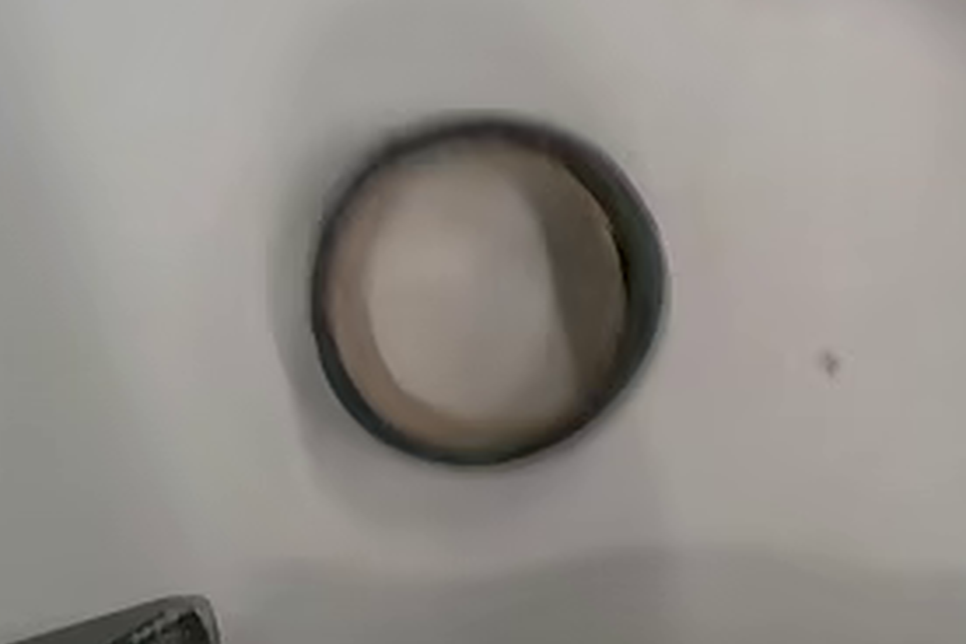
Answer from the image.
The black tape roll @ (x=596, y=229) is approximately 0.04 meters in width.
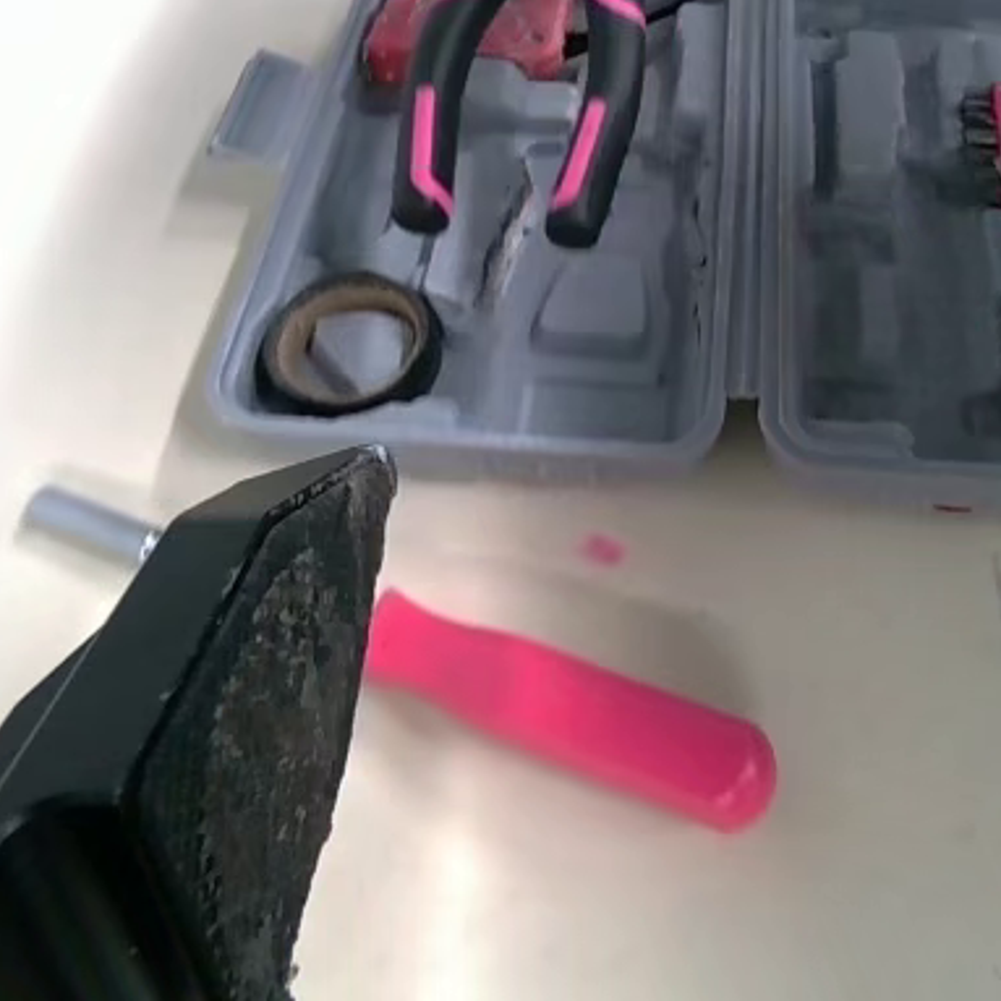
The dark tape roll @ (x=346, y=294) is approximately 0.04 meters in width.
